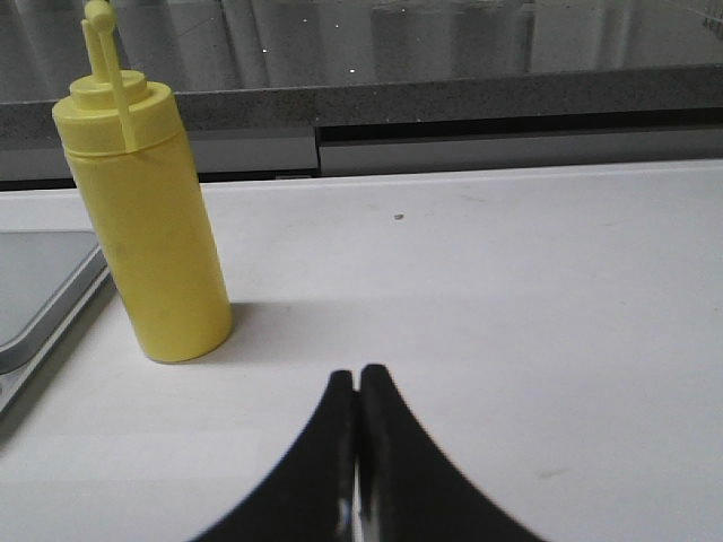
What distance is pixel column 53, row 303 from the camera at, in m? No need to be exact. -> 0.36 metres
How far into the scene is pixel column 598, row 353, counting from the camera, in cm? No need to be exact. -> 34 centimetres
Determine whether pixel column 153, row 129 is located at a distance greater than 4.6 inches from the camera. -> yes
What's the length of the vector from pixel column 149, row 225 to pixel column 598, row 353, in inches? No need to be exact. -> 11 inches
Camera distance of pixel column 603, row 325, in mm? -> 360 millimetres
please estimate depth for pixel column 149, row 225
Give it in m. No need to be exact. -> 0.30 metres
